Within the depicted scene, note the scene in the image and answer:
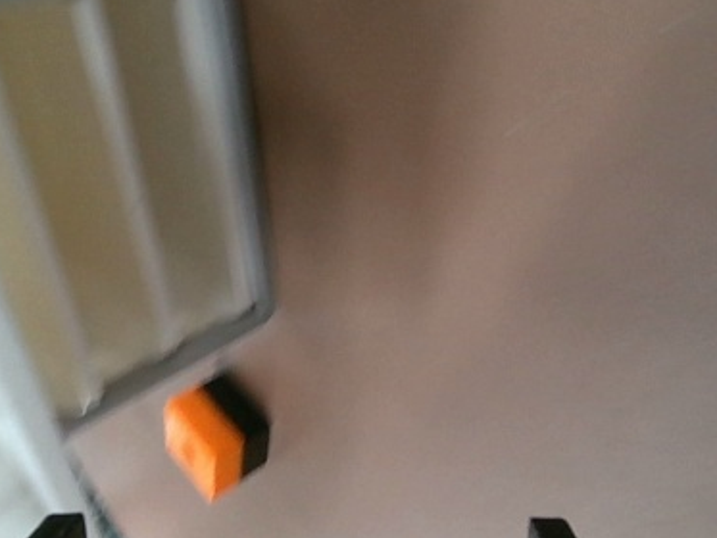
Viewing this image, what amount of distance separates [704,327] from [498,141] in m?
0.120

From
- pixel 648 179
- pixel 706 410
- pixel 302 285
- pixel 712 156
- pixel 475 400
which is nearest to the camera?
pixel 712 156

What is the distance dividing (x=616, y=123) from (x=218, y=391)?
48.2 cm

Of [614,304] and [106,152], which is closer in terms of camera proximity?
[614,304]

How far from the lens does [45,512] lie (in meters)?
0.437

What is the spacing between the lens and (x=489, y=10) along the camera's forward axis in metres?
0.319

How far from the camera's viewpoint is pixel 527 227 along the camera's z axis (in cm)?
35.0

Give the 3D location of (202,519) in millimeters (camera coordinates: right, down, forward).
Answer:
(-200, 322, 949)

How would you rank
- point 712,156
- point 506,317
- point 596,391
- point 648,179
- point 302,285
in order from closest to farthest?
point 712,156
point 648,179
point 596,391
point 506,317
point 302,285

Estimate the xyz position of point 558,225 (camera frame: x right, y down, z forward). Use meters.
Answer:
(0.090, -0.019, 0.336)

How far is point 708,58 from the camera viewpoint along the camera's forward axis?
0.258 m

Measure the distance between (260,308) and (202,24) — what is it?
21.5 centimetres

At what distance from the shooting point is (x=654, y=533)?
1.191 feet

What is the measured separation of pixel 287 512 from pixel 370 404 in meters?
0.253

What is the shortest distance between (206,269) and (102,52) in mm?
180

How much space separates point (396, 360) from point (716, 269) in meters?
0.228

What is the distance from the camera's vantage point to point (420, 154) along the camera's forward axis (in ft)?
1.268

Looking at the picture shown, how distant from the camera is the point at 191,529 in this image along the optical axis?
1.022 m

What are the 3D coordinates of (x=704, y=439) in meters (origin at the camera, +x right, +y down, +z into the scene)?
(0.149, 0.073, 0.320)

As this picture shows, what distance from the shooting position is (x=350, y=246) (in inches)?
18.33

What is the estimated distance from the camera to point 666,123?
0.279 metres

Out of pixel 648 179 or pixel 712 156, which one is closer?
pixel 712 156

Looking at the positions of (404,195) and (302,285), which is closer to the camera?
(404,195)
